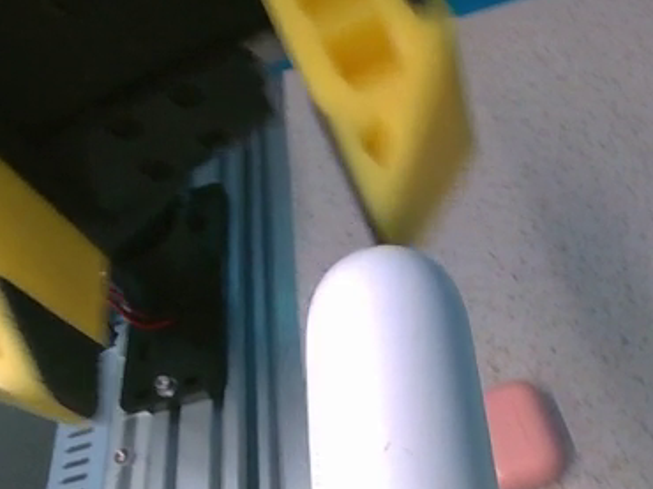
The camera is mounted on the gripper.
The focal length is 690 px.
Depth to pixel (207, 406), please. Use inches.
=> 17.4in
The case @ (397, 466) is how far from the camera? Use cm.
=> 7.0cm
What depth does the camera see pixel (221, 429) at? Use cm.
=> 42.8cm
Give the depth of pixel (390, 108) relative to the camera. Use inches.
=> 4.2in
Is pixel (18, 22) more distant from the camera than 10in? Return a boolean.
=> False
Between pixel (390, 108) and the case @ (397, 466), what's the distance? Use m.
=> 0.057m
